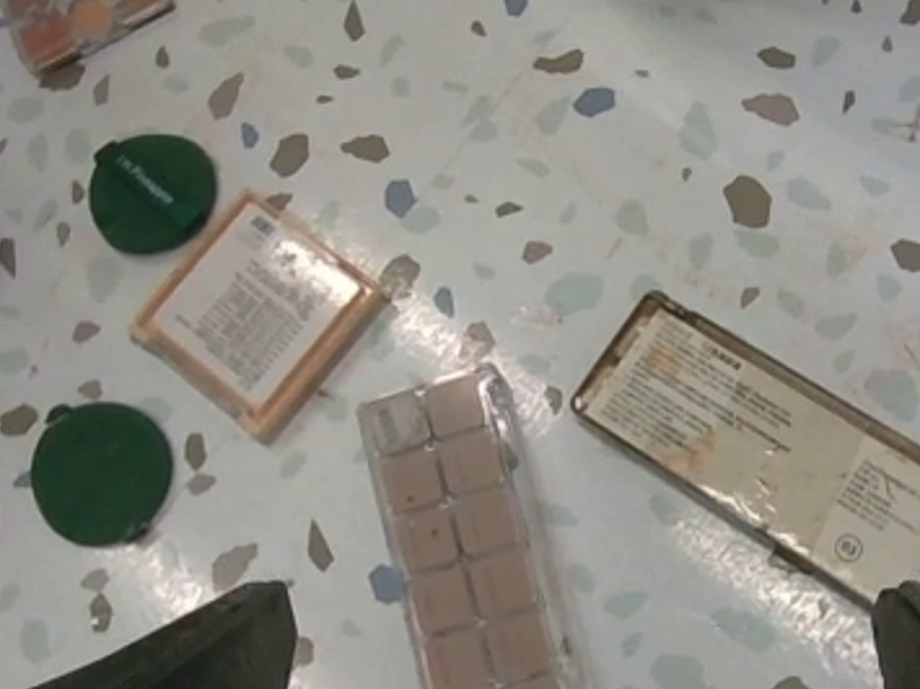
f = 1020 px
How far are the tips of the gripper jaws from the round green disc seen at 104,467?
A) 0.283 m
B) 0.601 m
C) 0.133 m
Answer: A
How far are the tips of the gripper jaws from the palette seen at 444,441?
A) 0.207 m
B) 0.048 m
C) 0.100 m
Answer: A
